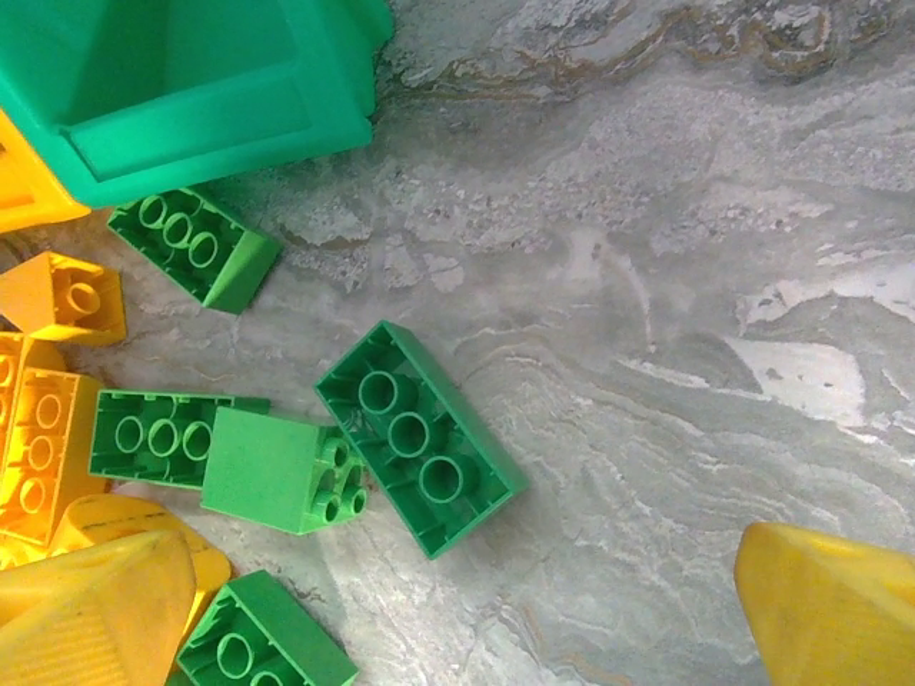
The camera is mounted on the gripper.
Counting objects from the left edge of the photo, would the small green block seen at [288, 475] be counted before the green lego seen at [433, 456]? yes
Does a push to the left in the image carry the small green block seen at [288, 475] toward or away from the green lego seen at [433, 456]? away from
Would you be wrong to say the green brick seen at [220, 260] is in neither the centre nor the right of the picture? no
